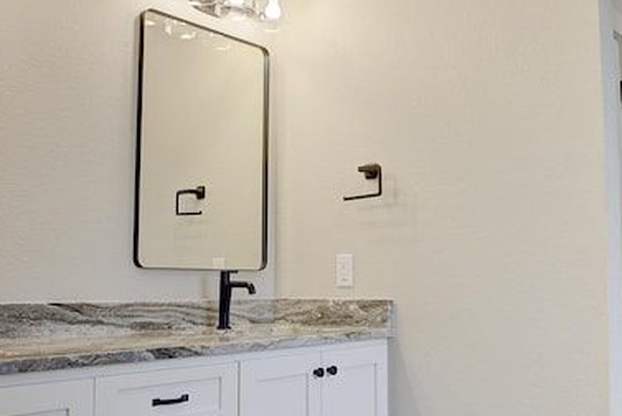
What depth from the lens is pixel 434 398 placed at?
2311 millimetres

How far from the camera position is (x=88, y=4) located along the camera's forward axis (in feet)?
7.51

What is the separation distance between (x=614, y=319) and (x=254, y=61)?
1.69 m

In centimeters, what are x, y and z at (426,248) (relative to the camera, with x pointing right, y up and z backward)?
(41, -14, -238)

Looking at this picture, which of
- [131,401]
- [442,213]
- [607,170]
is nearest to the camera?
[131,401]

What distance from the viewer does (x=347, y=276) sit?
260cm

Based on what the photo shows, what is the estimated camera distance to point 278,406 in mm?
1987

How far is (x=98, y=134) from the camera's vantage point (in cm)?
227

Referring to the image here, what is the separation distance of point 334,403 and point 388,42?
4.34 feet

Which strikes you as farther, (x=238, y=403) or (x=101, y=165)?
(x=101, y=165)

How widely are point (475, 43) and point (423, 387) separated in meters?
1.20

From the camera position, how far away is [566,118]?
2.07 m

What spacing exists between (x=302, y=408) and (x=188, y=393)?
43cm

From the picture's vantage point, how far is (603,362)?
6.32ft

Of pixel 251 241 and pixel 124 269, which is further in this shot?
pixel 251 241

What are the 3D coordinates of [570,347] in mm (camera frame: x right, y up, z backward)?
(780, -420, -2002)

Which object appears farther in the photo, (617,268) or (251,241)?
(251,241)

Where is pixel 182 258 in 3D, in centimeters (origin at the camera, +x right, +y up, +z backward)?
(-46, -18, -248)

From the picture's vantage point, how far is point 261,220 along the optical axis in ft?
9.10

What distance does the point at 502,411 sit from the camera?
2.13 m

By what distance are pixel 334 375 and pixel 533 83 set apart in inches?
44.6

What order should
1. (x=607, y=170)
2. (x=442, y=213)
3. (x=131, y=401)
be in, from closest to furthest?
(x=131, y=401)
(x=607, y=170)
(x=442, y=213)

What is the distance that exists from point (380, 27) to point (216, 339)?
1337 mm
